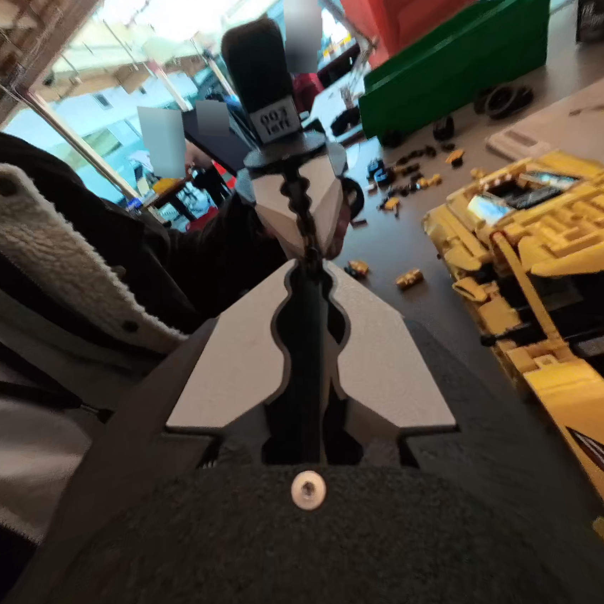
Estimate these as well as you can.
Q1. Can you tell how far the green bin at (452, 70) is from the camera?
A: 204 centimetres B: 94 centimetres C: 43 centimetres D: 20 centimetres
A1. C

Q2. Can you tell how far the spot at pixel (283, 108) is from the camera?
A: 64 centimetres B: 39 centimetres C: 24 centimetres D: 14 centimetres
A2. C

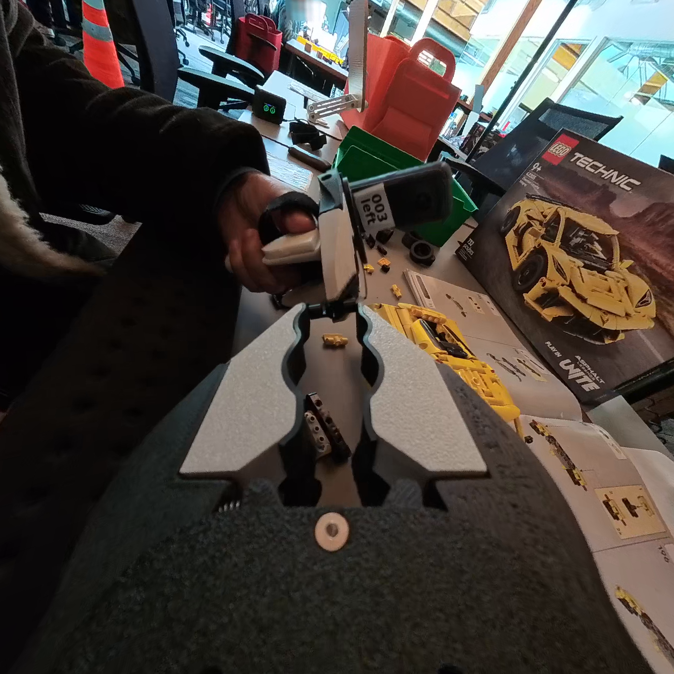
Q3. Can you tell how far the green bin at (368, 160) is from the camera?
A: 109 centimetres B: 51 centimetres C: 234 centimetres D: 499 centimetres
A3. B

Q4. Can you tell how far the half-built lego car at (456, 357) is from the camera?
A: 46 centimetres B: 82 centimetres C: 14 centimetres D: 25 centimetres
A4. D

